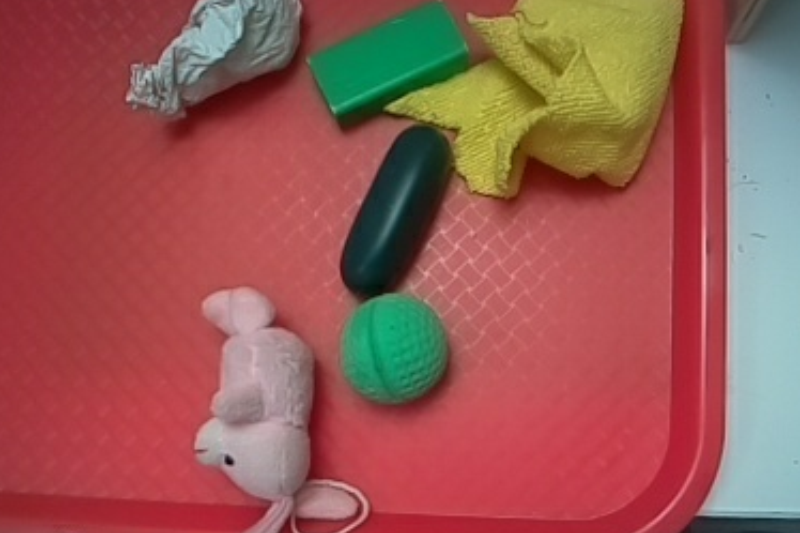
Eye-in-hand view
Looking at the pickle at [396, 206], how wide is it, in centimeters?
Maybe 2.9 centimeters.
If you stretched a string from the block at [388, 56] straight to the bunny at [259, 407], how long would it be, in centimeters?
approx 15.2 centimeters
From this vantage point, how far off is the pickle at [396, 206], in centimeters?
27.8 centimeters.
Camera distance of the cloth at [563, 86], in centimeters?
It's 24.4 centimeters away.
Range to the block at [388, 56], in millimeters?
288 millimeters, roughly.
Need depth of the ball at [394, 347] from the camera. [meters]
The ball at [394, 347] sits about 0.259 meters away.
